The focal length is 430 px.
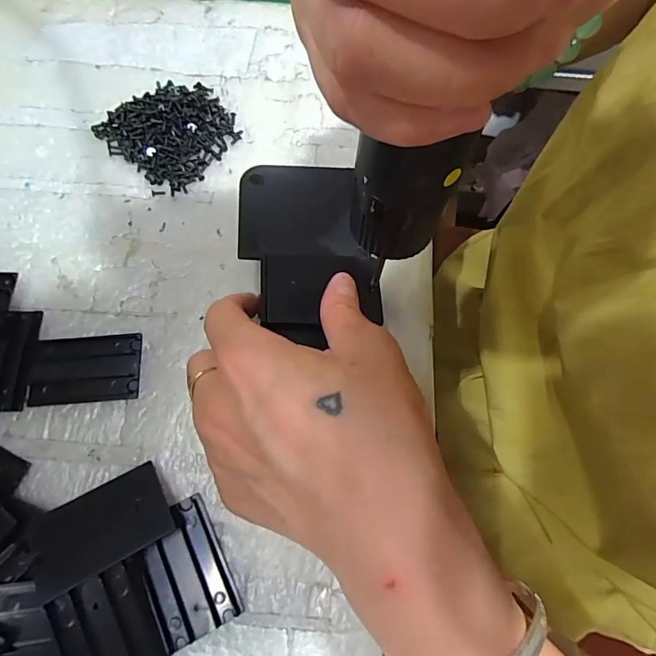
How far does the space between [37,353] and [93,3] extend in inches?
10.89

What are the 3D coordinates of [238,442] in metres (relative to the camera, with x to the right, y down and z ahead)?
(-0.031, 0.040, 0.148)

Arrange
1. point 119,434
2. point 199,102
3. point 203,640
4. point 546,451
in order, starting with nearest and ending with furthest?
point 203,640
point 119,434
point 546,451
point 199,102

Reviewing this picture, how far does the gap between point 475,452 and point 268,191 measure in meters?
0.231

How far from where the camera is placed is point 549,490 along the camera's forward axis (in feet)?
0.789

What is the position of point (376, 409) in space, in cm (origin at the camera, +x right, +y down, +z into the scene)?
(1.5, 2.6, 13.6)

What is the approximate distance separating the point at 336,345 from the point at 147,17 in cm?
31.0

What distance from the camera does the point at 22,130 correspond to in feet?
0.918

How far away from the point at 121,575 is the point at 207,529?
0.038 metres

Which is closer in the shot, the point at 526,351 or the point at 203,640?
the point at 203,640

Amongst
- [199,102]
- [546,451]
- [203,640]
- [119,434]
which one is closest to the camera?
[203,640]

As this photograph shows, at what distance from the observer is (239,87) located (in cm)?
29.4

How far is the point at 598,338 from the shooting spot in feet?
0.586

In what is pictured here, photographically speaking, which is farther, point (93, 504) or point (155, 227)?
point (155, 227)

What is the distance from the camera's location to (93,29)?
1.009 feet

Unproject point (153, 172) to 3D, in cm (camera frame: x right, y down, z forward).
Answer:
(-10.9, -9.8, 26.7)

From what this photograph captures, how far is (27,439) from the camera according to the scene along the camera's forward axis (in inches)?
8.45

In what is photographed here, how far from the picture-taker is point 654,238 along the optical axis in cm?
15.8

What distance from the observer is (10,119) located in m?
0.282

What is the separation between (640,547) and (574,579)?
4.89 inches

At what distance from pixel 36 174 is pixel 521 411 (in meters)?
0.336

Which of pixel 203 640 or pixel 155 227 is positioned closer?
pixel 203 640

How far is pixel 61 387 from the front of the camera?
22.1cm
